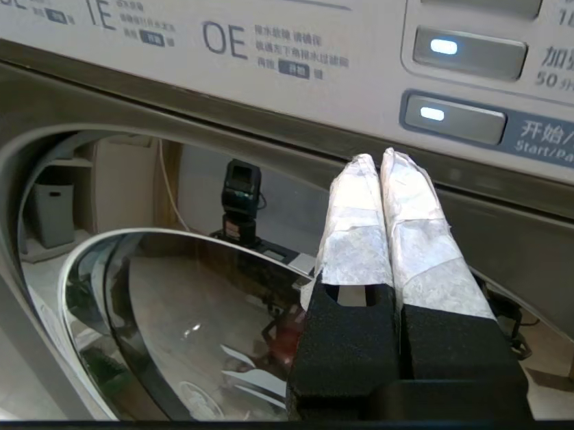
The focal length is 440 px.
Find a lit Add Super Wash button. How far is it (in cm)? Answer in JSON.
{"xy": [469, 52], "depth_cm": 12.7}
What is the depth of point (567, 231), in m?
0.144
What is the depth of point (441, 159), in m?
0.149
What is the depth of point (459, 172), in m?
0.149
